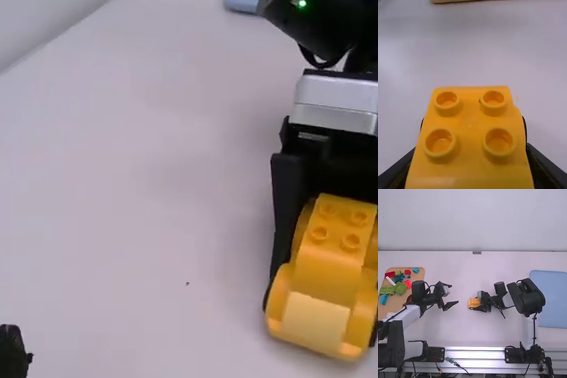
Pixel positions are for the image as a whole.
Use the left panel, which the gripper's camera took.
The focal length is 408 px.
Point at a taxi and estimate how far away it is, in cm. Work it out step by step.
Location: (334, 273)
Edge pixels: (312, 351), (346, 198)
Size in the image = sqrt((346 - 312)^2 + (351 - 198)^2) = 157 px
Real size ≈ 8.4 cm
Depth = focal length * real size / size in the image = 408 * 8.4 / 157 = 21.8 cm
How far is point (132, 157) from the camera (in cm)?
35.5
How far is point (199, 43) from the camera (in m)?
0.490
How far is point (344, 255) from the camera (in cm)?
20.2
